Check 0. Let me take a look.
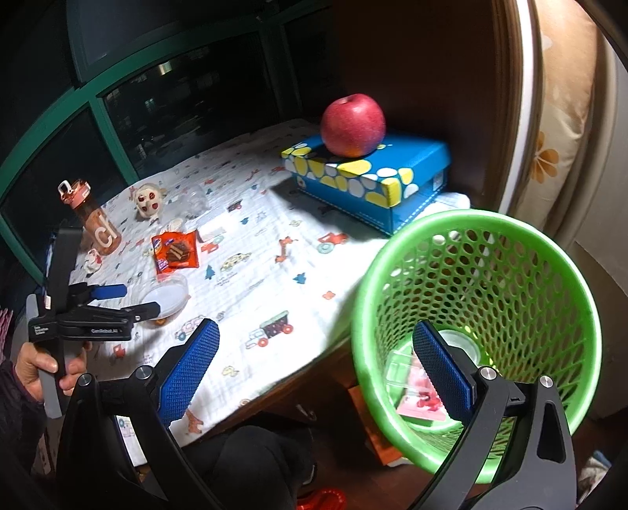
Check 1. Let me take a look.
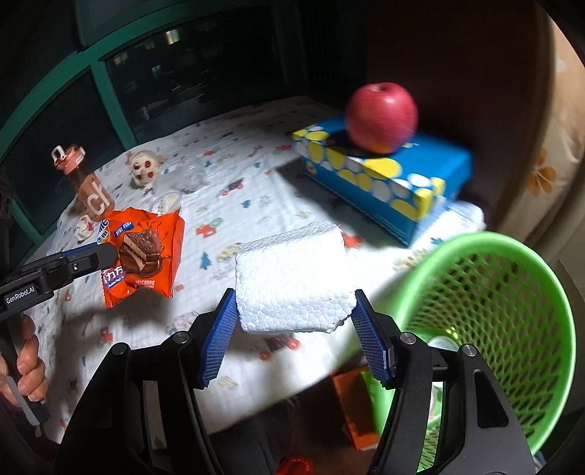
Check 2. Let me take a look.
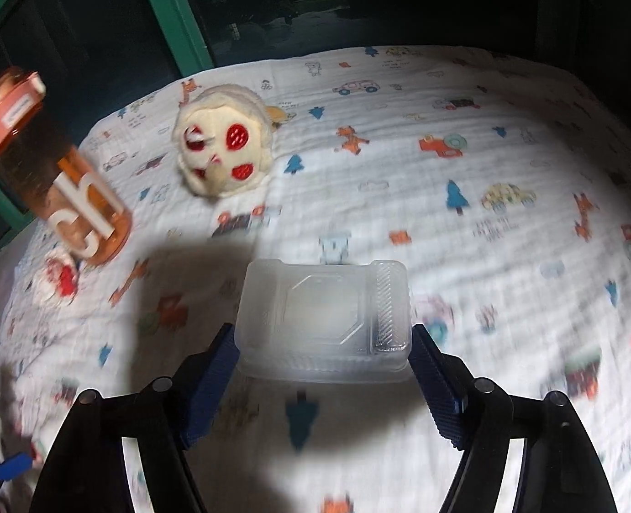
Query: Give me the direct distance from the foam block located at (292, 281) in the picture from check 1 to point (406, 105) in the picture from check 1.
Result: around 21.9 centimetres
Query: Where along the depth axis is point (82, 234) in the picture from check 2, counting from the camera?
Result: around 18.4 centimetres
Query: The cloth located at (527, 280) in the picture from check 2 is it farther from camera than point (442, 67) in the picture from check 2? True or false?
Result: false
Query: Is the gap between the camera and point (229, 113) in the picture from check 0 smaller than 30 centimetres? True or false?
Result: false
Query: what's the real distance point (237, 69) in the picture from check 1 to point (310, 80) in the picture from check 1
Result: around 26.2 centimetres
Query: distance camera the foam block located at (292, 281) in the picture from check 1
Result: around 10.8 centimetres
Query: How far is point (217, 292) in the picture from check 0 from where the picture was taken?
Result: around 30.6 centimetres
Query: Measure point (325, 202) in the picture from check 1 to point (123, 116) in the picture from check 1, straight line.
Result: around 67.8 centimetres
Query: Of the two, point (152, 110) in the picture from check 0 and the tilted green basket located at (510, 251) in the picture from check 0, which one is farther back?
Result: point (152, 110) in the picture from check 0
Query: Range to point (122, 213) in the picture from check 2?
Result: around 22.3 centimetres
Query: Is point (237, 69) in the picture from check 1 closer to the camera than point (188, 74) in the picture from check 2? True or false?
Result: false
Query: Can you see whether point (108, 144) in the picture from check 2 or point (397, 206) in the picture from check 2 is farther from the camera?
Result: point (108, 144) in the picture from check 2
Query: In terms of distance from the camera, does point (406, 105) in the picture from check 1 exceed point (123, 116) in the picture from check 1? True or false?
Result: false
